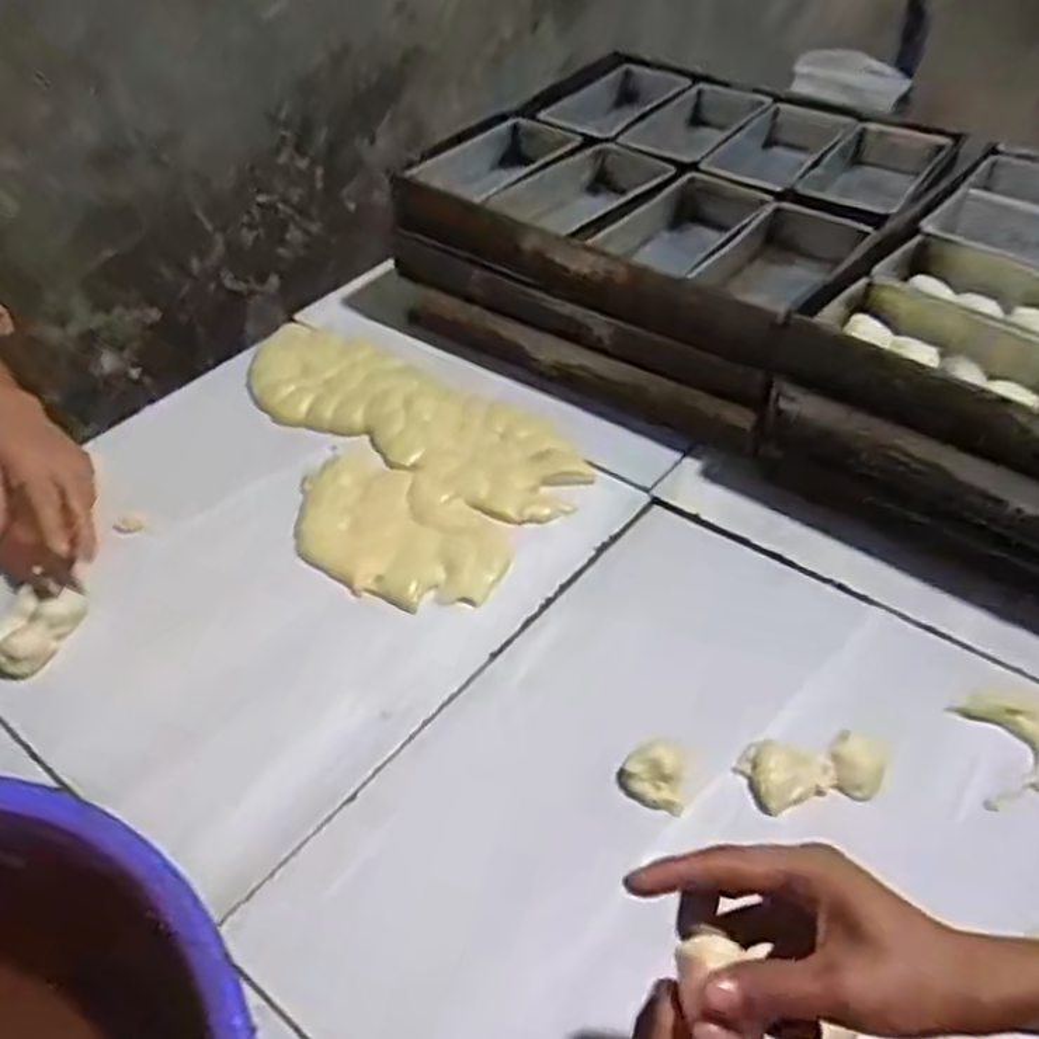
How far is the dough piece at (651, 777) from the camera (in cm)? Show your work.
Edge pixels: (655, 739), (655, 810)
Actual span ≈ 4.7 cm
Span in pixels = 810 - 739 = 71 px
Focal length ≈ 910 px
Distance from the camera = focal length · actual span / span in pixels = 910 · 4.7 / 71 = 60.2 cm
